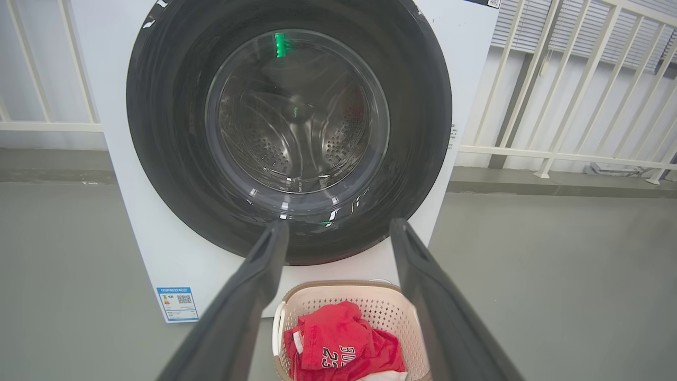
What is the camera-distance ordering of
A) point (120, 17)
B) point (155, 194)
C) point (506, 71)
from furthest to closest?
1. point (506, 71)
2. point (155, 194)
3. point (120, 17)

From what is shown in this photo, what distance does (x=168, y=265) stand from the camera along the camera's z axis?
52.3 cm

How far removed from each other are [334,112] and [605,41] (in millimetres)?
1949

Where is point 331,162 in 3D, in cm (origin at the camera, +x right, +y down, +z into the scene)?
(-1.9, -8.6, 51.9)

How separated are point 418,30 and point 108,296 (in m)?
0.944

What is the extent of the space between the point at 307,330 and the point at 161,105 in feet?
1.444

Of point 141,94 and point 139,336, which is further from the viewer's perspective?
point 139,336

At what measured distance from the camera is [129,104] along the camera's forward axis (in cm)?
35.2

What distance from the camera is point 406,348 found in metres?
0.583

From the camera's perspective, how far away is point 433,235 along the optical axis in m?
1.115

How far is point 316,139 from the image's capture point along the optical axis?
1.639 ft

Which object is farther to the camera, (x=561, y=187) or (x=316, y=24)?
(x=561, y=187)

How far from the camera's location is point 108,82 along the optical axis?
359mm

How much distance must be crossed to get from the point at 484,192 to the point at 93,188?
2.119m

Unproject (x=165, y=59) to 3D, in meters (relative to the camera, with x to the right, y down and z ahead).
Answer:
(-0.237, -0.198, 0.336)

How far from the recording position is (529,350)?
66.5 cm

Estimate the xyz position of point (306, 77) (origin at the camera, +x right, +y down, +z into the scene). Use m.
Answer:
(-0.057, -0.215, 0.430)

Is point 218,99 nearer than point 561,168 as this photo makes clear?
Yes

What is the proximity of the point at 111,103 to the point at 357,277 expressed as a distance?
1.862 feet

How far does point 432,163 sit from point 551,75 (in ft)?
5.575

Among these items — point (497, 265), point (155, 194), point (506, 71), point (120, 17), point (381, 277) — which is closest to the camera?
point (120, 17)

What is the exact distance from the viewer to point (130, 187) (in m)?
0.436

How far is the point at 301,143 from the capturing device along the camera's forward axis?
50.1cm
